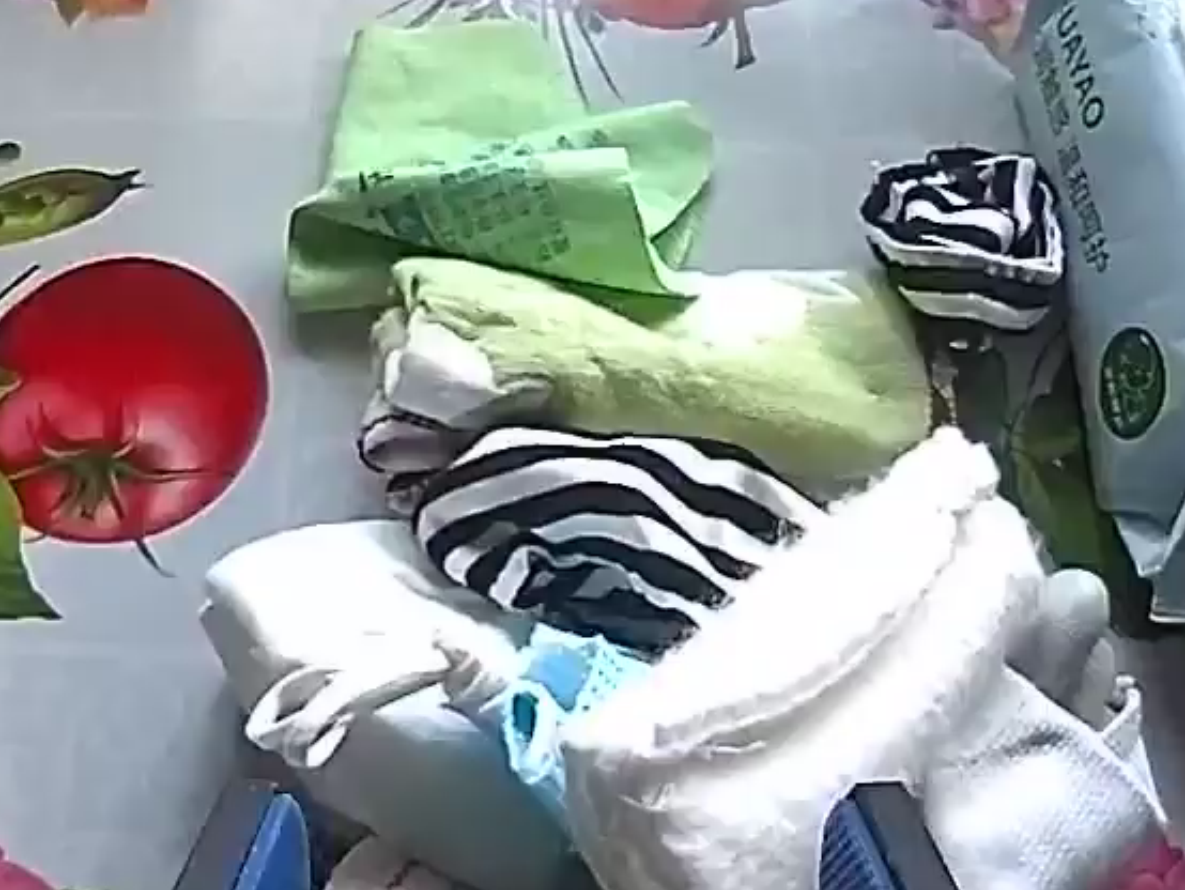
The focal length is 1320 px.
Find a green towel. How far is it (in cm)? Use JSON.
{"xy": [619, 189], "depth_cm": 25.6}
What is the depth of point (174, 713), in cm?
25.3
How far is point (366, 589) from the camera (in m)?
0.222
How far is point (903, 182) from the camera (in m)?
0.282
